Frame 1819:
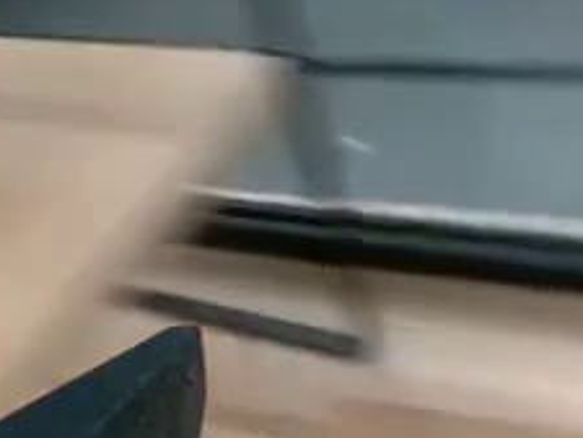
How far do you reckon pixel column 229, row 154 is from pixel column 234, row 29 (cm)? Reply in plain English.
Estimated: 227.2 centimetres.
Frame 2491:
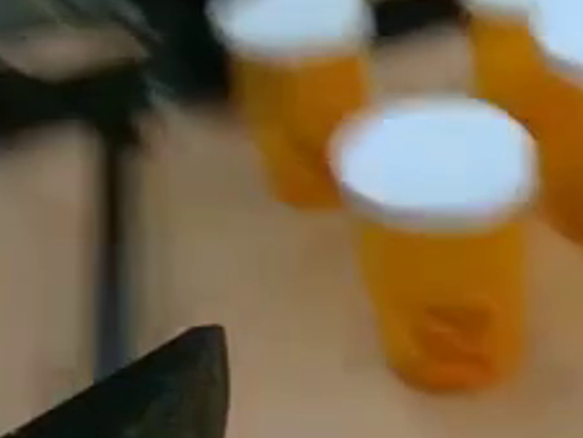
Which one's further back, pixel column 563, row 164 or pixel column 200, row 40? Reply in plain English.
Looks like pixel column 200, row 40.
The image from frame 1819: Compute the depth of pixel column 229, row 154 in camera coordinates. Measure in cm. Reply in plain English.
I'd estimate 27.8 centimetres.
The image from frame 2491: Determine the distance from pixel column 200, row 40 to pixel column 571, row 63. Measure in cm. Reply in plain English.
It's about 46.7 centimetres.
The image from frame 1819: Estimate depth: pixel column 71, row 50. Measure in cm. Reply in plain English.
Depth: 34.2 centimetres.
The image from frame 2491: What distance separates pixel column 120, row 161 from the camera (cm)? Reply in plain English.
The camera is 33.9 centimetres from pixel column 120, row 161.
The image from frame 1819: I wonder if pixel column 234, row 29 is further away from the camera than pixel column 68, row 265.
Yes.
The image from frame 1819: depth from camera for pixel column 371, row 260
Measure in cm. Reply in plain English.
40.7 centimetres or so.
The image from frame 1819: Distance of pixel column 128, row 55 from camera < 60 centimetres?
Yes.
